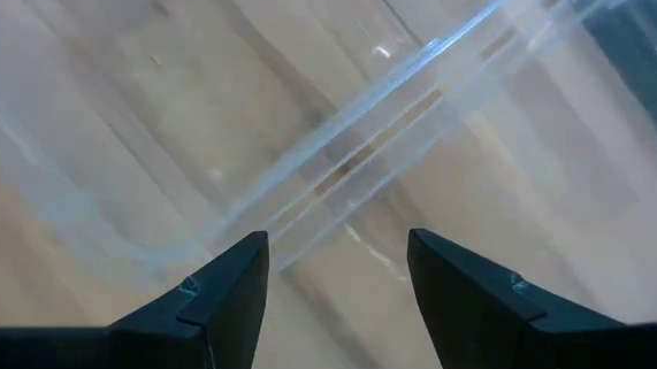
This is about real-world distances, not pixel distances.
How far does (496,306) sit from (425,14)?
11.56 inches

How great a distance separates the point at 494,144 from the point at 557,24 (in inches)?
4.69

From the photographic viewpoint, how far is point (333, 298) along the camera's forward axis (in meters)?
0.292

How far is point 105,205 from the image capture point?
0.266 m

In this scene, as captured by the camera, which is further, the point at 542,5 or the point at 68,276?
the point at 542,5

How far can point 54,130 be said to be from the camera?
261mm

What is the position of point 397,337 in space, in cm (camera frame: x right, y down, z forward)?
(5.5, 12.2, 29.9)

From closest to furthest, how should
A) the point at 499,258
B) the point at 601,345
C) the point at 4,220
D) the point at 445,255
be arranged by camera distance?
the point at 601,345, the point at 445,255, the point at 4,220, the point at 499,258

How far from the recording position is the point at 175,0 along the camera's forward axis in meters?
0.277

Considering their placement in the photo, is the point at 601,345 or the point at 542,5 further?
the point at 542,5

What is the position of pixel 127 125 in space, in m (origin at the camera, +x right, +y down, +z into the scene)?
(-0.149, -0.043, 0.270)

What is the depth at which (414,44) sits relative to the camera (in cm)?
30.6

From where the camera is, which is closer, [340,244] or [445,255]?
[445,255]

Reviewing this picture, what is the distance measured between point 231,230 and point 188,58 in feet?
0.440

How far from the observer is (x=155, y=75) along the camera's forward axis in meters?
0.274

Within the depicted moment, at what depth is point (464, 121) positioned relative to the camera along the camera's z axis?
31.2cm

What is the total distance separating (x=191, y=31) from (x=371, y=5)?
0.466 feet

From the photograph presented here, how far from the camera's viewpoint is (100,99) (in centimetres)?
26.7

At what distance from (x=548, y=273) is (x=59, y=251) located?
38.7cm

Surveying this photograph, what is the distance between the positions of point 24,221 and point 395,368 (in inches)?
11.81

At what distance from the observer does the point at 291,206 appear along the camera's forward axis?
0.288m

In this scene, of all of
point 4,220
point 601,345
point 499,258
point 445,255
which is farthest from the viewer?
point 499,258

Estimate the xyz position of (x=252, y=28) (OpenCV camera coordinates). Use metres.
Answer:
(-0.058, -0.120, 0.285)
